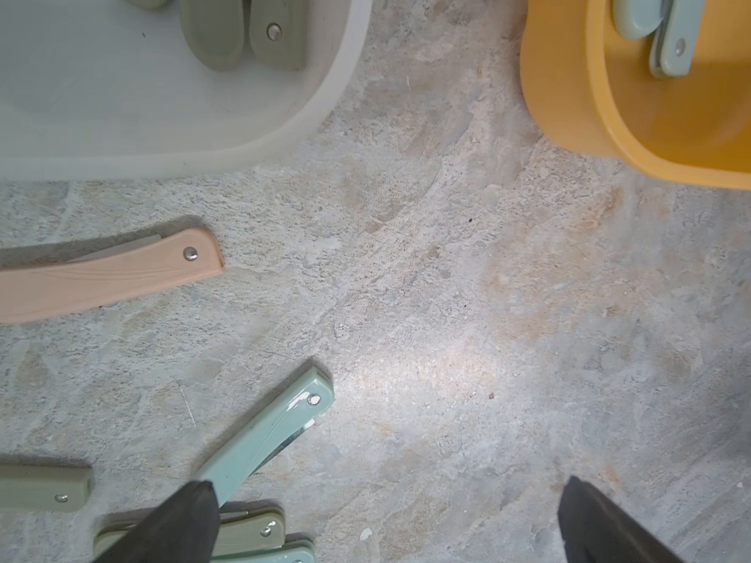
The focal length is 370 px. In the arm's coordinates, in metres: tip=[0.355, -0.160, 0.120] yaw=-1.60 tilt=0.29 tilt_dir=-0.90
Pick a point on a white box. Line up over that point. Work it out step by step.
White box: pixel (46, 79)
Going straight down, the gripper lands at: (347, 324)
Offset right in the image ≈ -0.108 m
Offset up in the image ≈ 0.106 m
Image right, in the arm's axes = (cos(yaw), sin(yaw)) = (cos(-1.60), sin(-1.60)) = (-0.029, -1.000)
Image up, in the arm's axes = (-sin(yaw), cos(yaw)) = (1.000, -0.029)
Move = offset right × image right + offset up × image up = -0.108 × (-0.029, -1.000) + 0.106 × (1.000, -0.029) = (0.109, 0.105) m
Goal = tip + move = (0.355, -0.160) + (0.109, 0.105) = (0.464, -0.055) m
Distance to move = √(0.109² + 0.105²) = 0.151 m
Already lined up (within 0.02 m)? 0.151 ≥ 0.02, so no
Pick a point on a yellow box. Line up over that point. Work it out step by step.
Yellow box: pixel (735, 124)
Going straight down, the gripper lands at: (347, 324)
Offset right in the image ≈ 0.211 m
Offset up in the image ≈ 0.094 m
Image right, in the arm's axes = (cos(yaw), sin(yaw)) = (cos(-1.60), sin(-1.60)) = (-0.029, -1.000)
Image up, in the arm's axes = (-sin(yaw), cos(yaw)) = (1.000, -0.029)
Move = offset right × image right + offset up × image up = 0.211 × (-0.029, -1.000) + 0.094 × (1.000, -0.029) = (0.088, -0.214) m
Goal = tip + move = (0.355, -0.160) + (0.088, -0.214) = (0.443, -0.374) m
Distance to move = √(0.088² + (-0.214)²) = 0.231 m
Already lined up (within 0.02 m)? 0.231 ≥ 0.02, so no
